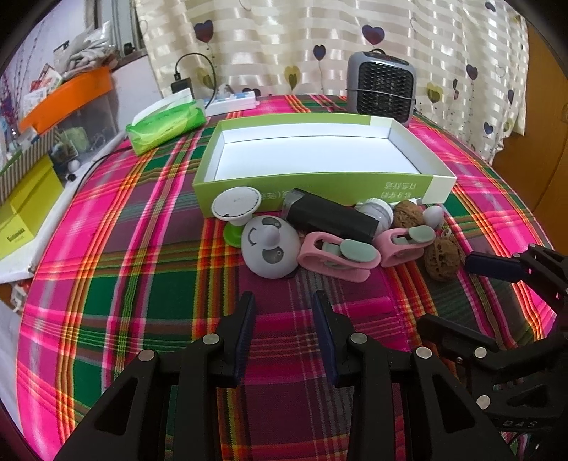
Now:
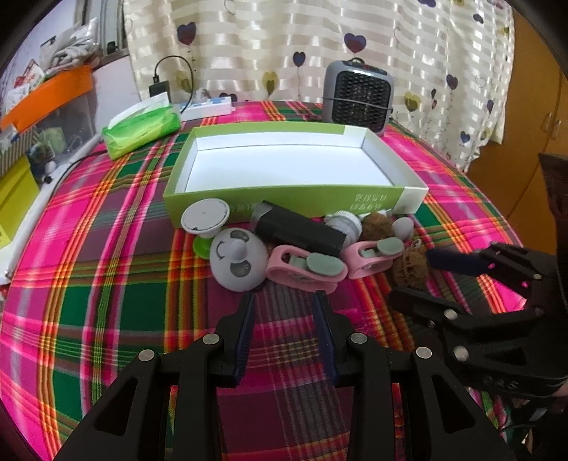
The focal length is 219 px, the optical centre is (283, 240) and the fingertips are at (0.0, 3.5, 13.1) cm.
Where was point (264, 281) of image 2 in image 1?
[296, 268]
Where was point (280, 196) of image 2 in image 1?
[311, 183]
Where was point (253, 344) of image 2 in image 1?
[283, 333]
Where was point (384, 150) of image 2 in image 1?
[411, 140]
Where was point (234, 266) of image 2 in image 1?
[266, 252]
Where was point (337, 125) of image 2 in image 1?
[363, 116]
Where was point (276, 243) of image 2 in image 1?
[308, 230]
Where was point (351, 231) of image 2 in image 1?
[383, 218]
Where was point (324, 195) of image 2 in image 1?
[355, 183]
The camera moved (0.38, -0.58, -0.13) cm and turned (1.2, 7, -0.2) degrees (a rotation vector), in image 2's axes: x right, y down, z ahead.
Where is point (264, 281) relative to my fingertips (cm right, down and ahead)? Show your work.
Same point in image 1: (296, 268)
Lens distortion: small
Corrected for the turn = (296, 268) rotated by (-1.2, -7, 0.2) degrees = (269, 273)
Parallax in y = 273 − 281 = -8 px, too small to triangulate
Depth by eye ≈ 14.4 cm
Right of the camera = (x − centre x) × depth ÷ focal length = (264 − 283) × 14.4 ÷ 219 = -1.2 cm
Down from the camera = (y − centre y) × depth ÷ focal length = (281 − 240) × 14.4 ÷ 219 = 2.7 cm
From the fingertips = (right, down, depth) − fingertips = (-1.2, 2.7, 14.4) − (0.0, 3.5, 13.1) = (-1.2, -0.8, 1.3) cm
Would closing now pinch that exact spot? no
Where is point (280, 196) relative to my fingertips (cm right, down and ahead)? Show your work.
Same point in image 1: (311, 183)
Lens distortion: small
Corrected for the turn = (311, 183) rotated by (-1.2, -7, 0.2) degrees = (284, 188)
Parallax in y = 188 − 196 = -8 px, too small to triangulate
Depth by eye ≈ 16.1 cm
Right of the camera = (x − centre x) × depth ÷ focal length = (280 − 283) × 16.1 ÷ 219 = -0.2 cm
Down from the camera = (y − centre y) × depth ÷ focal length = (196 − 240) × 16.1 ÷ 219 = -3.2 cm
From the fingertips = (right, down, depth) − fingertips = (-0.2, -3.2, 16.1) − (0.0, 3.5, 13.1) = (-0.2, -6.7, 3.0) cm
Would closing now pinch that exact spot? no
